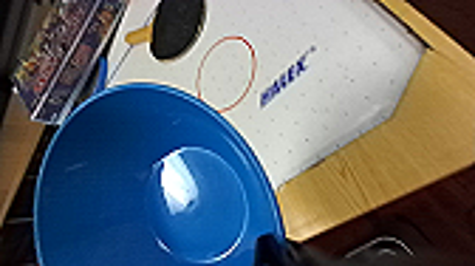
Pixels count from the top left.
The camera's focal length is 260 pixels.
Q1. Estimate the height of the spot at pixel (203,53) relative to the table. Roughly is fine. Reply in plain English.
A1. Measured up from the table, the spot at pixel (203,53) is at 0 cm.

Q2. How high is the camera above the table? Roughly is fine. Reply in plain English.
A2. The lens's height over the table is 28 cm.

